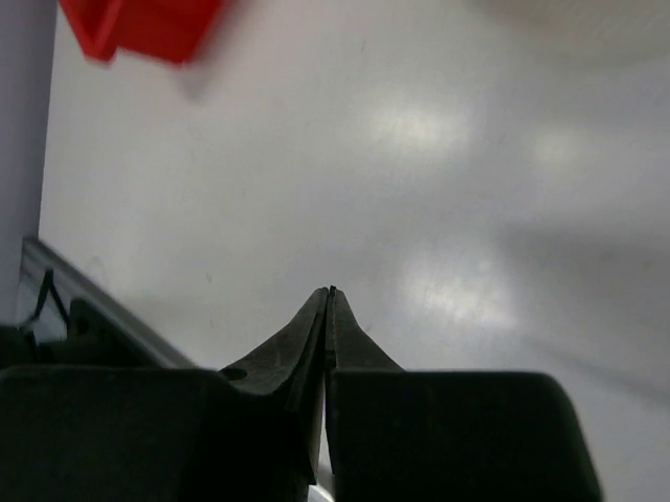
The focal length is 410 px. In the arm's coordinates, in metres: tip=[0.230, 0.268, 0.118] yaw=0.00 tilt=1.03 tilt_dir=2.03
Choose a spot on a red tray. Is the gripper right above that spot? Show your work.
Red tray: pixel (147, 26)
Where the gripper would land: (445, 281)
Offset right in the picture ~ -0.211 m
Offset up in the picture ~ 0.187 m
Picture right, in the arm's axes = (cos(yaw), sin(yaw)) = (cos(0.00), sin(0.00)) = (1.000, 0.000)
Picture up, in the arm's axes = (-sin(yaw), cos(yaw)) = (0.000, 1.000)
Move = offset right * picture right + offset up * picture up = -0.211 * (1.000, 0.000) + 0.187 * (0.000, 1.000) = (-0.211, 0.187) m
Goal = tip + move = (0.230, 0.268) + (-0.211, 0.187) = (0.019, 0.455) m
Length of the move = sqrt((-0.211)**2 + 0.187**2) = 0.282 m
Lined up (within 0.02 m)? 0.282 >= 0.02, so no
